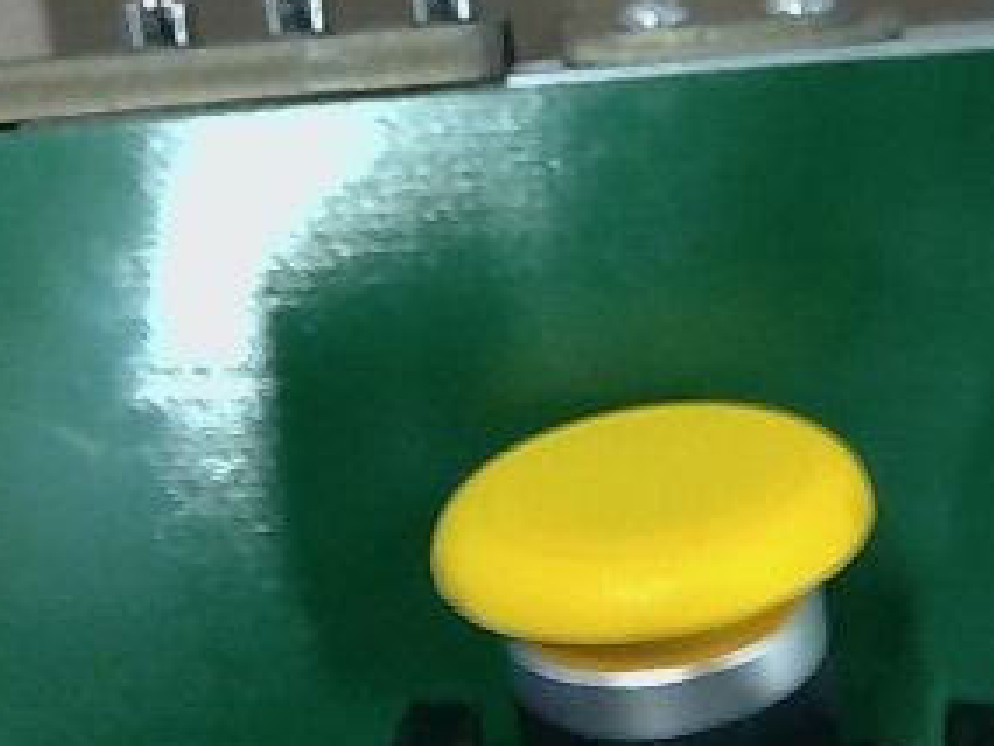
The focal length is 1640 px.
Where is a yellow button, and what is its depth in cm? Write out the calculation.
Pixel: (673, 520)
Edges: (432, 561), (870, 488)
Size in the image = sqrt((870 - 432)^2 + (561 - 488)^2) = 444 px
Actual size ≈ 4.1 cm
Distance = focal length * actual size / size in the image = 1640 * 4.1 / 444 = 15.1 cm
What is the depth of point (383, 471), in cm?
17.3
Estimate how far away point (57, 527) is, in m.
0.174
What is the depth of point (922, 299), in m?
0.169
